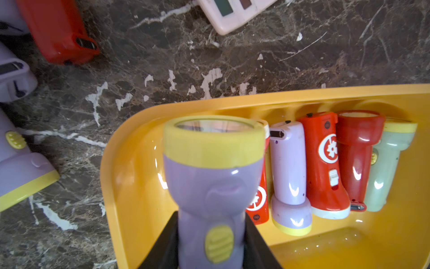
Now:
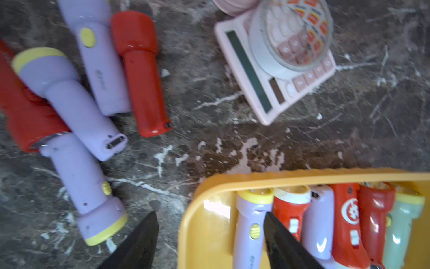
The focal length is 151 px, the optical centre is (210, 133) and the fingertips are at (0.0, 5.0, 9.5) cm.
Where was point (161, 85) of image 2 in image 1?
out of view
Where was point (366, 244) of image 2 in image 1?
[347, 184]
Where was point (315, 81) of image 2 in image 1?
out of view
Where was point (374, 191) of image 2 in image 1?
[357, 121]
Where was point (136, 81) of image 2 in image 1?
out of view
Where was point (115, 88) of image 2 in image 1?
out of view
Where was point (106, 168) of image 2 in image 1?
[19, 117]
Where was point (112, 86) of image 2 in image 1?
out of view
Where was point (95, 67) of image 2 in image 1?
out of view
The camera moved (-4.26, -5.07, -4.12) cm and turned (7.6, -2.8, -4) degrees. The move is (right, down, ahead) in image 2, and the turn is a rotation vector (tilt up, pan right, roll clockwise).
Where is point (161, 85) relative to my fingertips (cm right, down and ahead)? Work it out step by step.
Same point in image 1: out of view, so can't triangulate
Estimated depth ≈ 19.8 cm
Right of the camera ≈ -6.5 cm
Down from the camera ≈ -5.9 cm
Offset = (right, down, depth) - fingertips = (-6.5, -5.9, 19.8) - (0.0, 5.0, 9.5) = (-6.5, -10.9, 10.3) cm
Between the fingers? no
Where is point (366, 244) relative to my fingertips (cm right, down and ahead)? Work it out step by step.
Same point in image 1: (347, 184)
Lens distortion: small, but non-square pixels can throw off triangulation
Estimated depth ≈ 21.2 cm
Right of the camera ≈ 22.0 cm
Down from the camera ≈ 14.6 cm
Offset = (right, down, depth) - fingertips = (22.0, 14.6, 21.2) - (0.0, 5.0, 9.5) = (22.0, 9.6, 11.7) cm
Between the fingers? no
